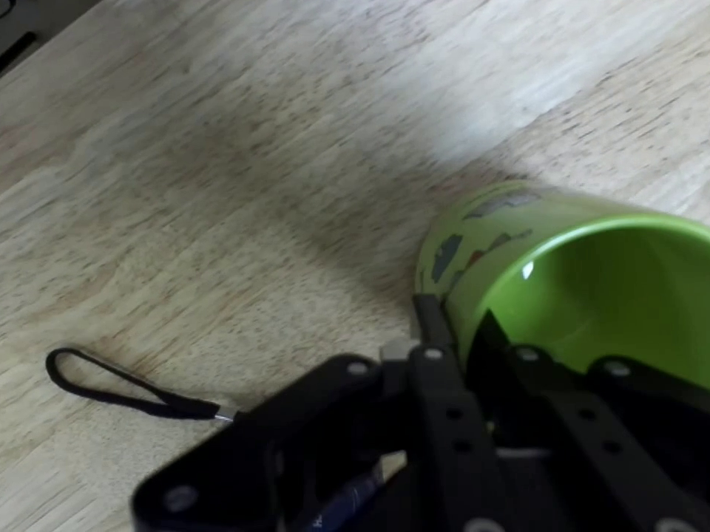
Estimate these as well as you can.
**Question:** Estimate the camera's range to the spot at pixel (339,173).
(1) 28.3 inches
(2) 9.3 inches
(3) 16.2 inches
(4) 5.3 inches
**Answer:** 2

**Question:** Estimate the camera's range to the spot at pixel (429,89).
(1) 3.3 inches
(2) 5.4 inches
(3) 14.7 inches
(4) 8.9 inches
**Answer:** 4

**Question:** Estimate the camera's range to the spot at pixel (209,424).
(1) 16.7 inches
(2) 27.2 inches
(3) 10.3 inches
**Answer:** 3

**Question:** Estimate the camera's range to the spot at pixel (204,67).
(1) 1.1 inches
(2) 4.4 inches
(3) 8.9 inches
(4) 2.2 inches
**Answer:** 3

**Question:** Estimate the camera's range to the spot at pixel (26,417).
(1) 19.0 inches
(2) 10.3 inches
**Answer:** 2

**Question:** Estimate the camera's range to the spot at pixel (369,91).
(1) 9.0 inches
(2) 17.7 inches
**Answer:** 1

